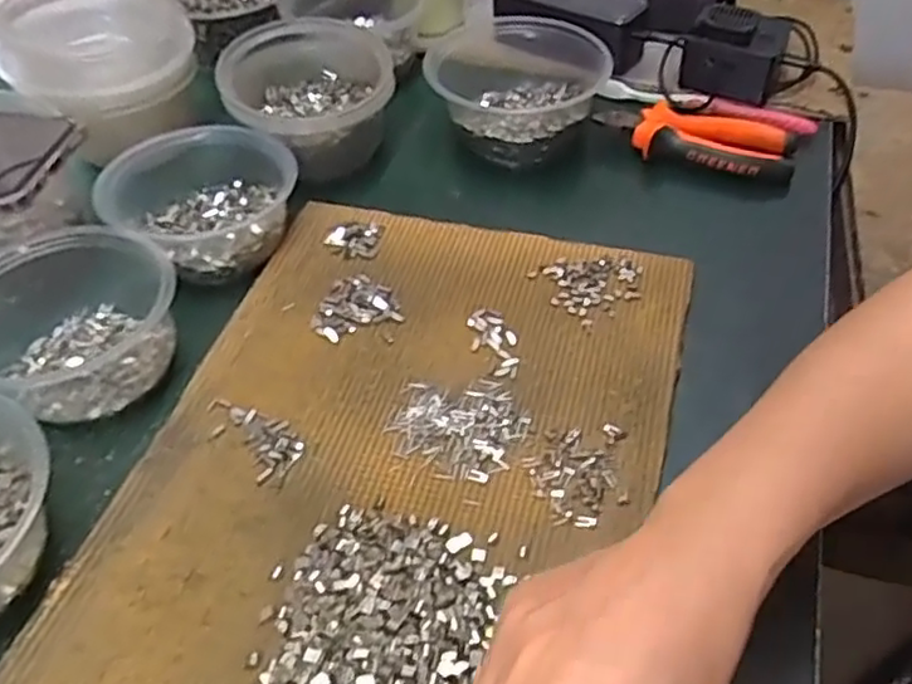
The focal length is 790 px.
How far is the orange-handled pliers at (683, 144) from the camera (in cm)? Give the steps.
Edges: (592, 119), (794, 158)
Actual size across the line of sight ≈ 15.9 cm
Apparent size = sqrt((794 - 592)^2 + (158 - 119)^2) = 206 px
Distance = focal length * actual size / apparent size = 790 * 15.9 / 206 = 61.0 cm
